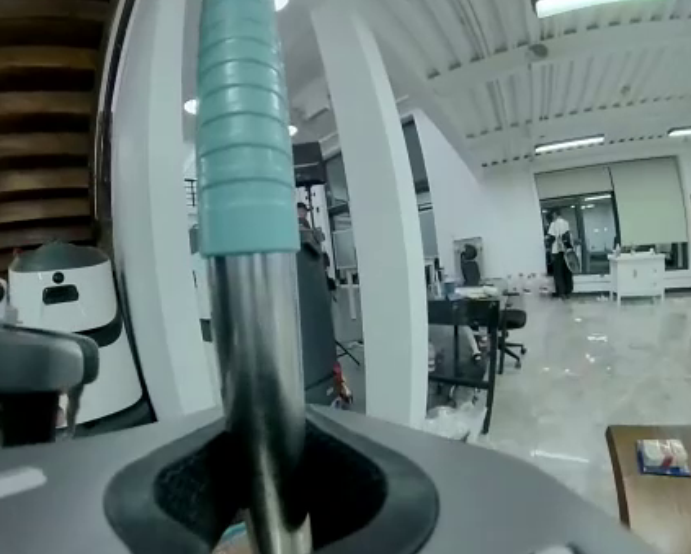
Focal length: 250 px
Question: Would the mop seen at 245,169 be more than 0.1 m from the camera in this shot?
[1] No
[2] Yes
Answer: [1]

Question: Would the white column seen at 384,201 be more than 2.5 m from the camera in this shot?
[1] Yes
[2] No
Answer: [2]

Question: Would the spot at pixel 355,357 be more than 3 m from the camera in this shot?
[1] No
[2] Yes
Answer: [1]

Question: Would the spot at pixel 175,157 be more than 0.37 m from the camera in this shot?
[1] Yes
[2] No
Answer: [1]

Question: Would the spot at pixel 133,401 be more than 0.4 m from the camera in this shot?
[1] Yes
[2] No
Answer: [1]

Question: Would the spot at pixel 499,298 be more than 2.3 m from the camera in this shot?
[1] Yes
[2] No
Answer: [2]

